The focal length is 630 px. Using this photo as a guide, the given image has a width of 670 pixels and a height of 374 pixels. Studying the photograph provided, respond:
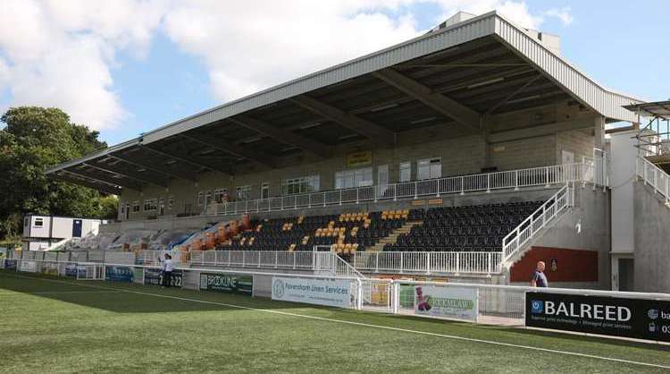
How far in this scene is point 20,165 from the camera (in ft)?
228

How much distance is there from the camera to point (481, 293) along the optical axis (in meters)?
16.1

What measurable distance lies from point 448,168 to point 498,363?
23363mm

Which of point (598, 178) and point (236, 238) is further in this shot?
point (236, 238)

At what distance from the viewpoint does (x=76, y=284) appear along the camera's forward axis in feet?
92.3

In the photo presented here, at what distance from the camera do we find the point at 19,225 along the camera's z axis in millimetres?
73500

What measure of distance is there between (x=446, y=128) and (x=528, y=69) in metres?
8.36

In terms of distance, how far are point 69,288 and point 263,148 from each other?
63.8 feet

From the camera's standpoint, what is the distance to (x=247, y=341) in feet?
37.3

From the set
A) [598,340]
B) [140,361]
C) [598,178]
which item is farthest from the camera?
[598,178]

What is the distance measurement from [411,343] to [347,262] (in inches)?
544

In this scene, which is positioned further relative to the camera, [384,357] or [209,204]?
[209,204]

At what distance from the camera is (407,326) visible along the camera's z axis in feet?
49.0

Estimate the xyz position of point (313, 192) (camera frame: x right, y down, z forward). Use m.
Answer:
(-1.31, 0.35, 37.38)

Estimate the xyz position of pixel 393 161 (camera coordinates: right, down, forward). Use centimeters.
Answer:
(336, -146, 3591)

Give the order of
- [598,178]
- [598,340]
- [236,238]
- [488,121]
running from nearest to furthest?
[598,340] < [598,178] < [488,121] < [236,238]

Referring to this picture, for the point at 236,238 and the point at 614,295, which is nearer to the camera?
the point at 614,295

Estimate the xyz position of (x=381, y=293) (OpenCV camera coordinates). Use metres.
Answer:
(1.37, 3.16, 18.64)

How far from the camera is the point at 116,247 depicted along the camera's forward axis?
50.8m

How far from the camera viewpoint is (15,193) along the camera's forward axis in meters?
69.8

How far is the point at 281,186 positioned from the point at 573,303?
31774mm

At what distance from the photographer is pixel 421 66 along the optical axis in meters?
25.3

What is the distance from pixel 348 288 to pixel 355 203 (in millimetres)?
14688
